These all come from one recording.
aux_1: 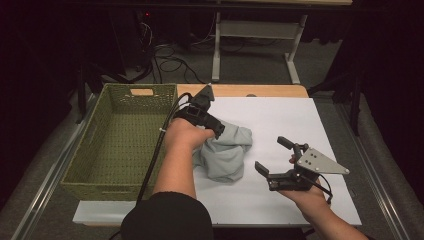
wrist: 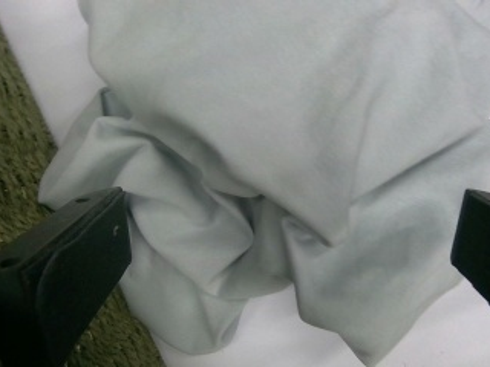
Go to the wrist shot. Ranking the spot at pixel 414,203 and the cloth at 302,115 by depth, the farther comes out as the spot at pixel 414,203.
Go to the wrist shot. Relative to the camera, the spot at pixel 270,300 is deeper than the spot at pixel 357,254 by 8 cm.
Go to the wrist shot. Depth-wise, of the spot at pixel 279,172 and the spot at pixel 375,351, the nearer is the spot at pixel 279,172.
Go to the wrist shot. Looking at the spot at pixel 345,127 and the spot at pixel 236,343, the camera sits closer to the spot at pixel 345,127.
